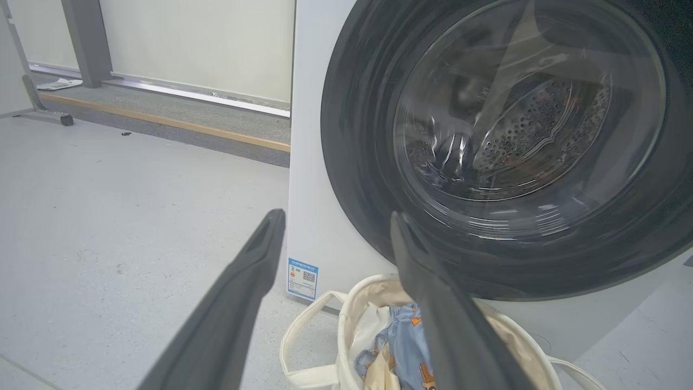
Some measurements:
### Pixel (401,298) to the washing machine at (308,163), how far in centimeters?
Straight-line distance, pixel (401,298) to the washing machine at (308,163): 27.1 centimetres.

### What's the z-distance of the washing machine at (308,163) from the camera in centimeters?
Relative to the camera, the washing machine at (308,163) sits at a depth of 40.2 centimetres.

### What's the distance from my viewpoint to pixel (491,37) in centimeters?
The estimated depth of pixel (491,37) from the camera is 29.1 centimetres.

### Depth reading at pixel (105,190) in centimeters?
The camera sees pixel (105,190) at a depth of 82.0 centimetres.

